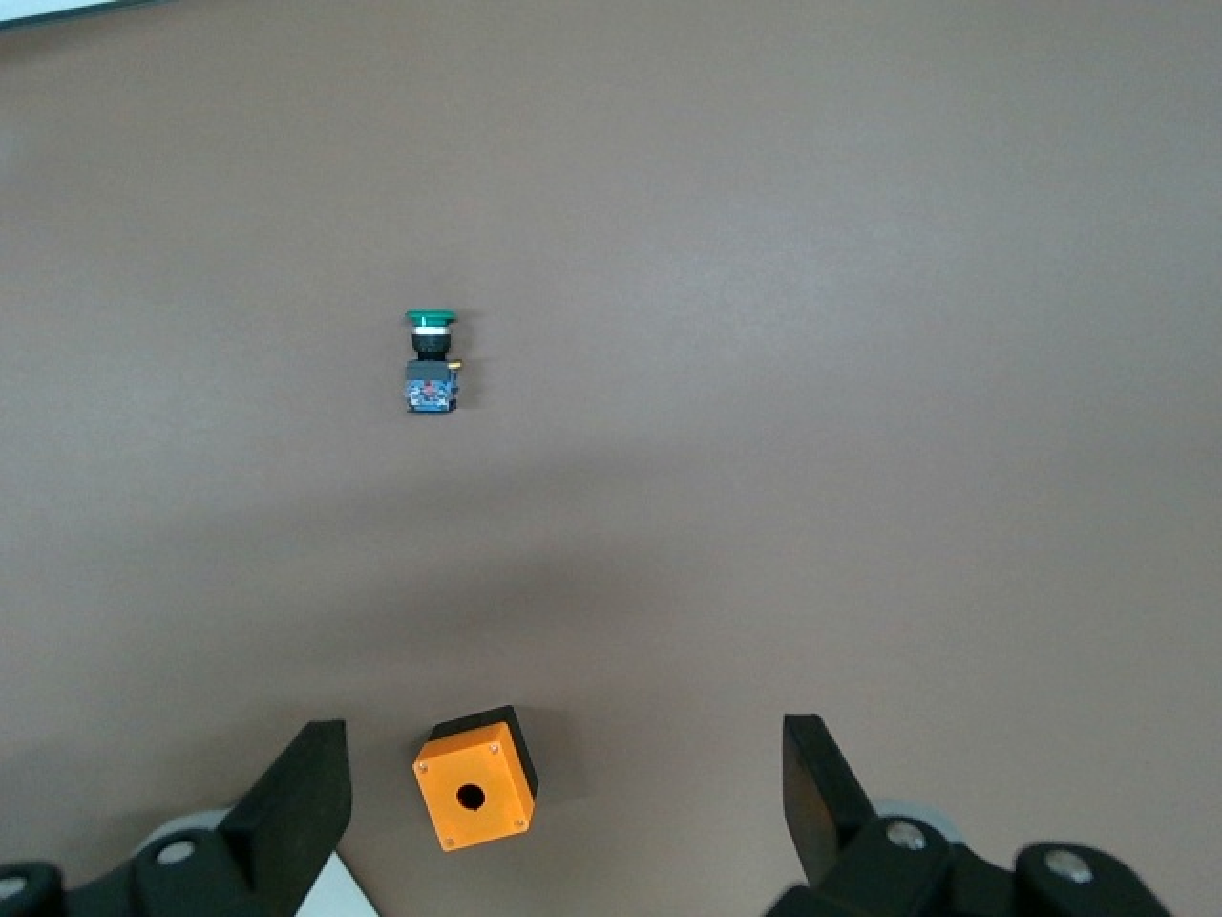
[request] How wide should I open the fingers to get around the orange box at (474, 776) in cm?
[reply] 8.6 centimetres
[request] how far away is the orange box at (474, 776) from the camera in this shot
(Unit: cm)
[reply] 57.5 centimetres
